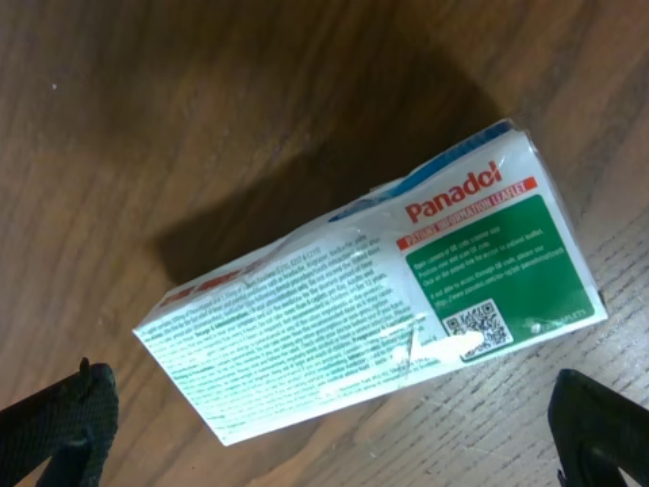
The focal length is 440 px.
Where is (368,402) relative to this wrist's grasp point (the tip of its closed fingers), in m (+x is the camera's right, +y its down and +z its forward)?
(0.014, 0.023, 0.063)

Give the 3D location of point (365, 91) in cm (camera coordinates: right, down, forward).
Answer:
(1.1, -4.1, 11.9)

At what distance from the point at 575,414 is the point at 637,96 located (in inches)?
3.13

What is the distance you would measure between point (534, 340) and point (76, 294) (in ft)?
0.509

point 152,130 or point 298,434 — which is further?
point 298,434

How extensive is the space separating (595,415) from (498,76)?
0.081m

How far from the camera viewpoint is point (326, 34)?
0.115 metres

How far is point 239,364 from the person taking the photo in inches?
4.94

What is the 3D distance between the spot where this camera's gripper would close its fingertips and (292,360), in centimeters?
2.8

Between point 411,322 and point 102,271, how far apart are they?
0.113m

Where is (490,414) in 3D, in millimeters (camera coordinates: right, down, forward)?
(57, 59, 151)

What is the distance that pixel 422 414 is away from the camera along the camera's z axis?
0.512 feet

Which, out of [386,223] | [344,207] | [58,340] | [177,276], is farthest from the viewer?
[58,340]

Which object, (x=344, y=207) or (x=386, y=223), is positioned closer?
(x=386, y=223)

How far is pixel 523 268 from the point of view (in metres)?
0.102

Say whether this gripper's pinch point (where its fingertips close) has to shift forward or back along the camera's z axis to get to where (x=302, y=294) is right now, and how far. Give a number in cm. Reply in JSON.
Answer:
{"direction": "forward", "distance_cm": 1.9}

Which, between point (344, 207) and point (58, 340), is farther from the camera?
point (58, 340)

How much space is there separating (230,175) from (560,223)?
92 mm

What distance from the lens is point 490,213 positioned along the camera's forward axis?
98mm

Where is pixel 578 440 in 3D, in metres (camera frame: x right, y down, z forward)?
(0.049, 0.038, 0.084)

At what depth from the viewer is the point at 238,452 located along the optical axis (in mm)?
180

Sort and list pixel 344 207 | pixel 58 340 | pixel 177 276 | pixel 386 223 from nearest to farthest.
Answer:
pixel 386 223, pixel 344 207, pixel 177 276, pixel 58 340

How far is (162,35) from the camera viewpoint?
0.123 m

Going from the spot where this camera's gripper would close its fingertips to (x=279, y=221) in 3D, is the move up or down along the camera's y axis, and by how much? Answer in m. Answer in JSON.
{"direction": "up", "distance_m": 0.041}

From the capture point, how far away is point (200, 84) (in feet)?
0.415

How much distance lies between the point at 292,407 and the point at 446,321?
0.053 metres

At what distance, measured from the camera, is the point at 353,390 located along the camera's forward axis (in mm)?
122
